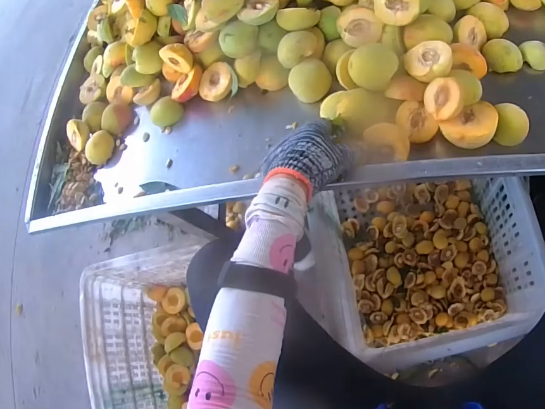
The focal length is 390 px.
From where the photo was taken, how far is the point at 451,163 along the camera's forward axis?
1.288 ft

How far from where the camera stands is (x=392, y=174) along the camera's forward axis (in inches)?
16.17

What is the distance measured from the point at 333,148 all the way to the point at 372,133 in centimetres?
6.2

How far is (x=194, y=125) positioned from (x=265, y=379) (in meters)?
0.421

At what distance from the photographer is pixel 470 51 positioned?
420 millimetres

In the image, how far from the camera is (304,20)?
507mm

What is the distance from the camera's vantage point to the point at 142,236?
1.073 m

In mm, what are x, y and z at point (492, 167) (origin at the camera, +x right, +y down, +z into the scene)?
(239, -46, 377)

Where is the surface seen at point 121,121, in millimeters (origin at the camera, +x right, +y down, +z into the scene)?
(-280, -152, 660)

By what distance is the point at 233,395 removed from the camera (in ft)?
0.891

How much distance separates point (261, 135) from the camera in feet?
1.800

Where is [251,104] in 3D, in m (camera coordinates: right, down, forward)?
(-0.037, -0.152, 0.584)

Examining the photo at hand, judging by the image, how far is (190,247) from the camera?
0.686 meters

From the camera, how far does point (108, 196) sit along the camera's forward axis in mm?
621
